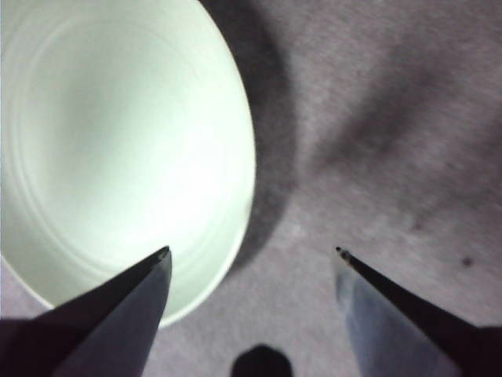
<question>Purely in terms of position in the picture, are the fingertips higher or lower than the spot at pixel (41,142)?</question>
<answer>The fingertips are lower in the picture.</answer>
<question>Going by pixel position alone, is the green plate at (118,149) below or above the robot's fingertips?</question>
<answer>The green plate at (118,149) appears above the robot's fingertips in the image.</answer>
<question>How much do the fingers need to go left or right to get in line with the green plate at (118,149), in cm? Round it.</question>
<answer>Roughly 8 centimeters left.</answer>
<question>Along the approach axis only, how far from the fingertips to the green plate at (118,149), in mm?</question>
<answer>Around 88 millimeters to go.</answer>
